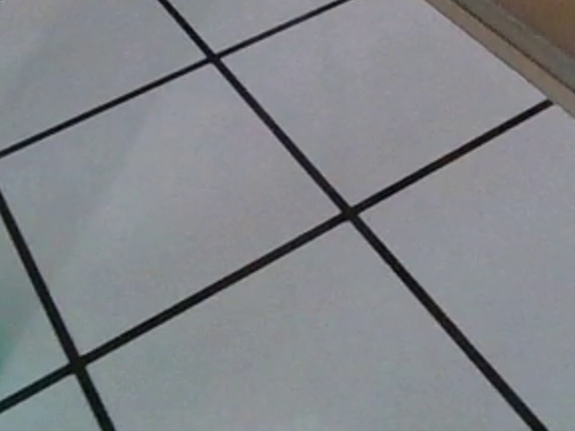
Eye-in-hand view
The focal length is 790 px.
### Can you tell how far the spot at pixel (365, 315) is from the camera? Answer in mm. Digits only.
249

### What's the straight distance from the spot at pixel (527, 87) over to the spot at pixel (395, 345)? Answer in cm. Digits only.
12.5

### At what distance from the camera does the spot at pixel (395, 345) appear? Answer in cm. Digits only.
24.2

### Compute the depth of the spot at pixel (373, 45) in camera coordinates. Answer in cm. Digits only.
32.8

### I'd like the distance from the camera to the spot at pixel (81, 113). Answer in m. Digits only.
0.316

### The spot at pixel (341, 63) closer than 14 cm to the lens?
no

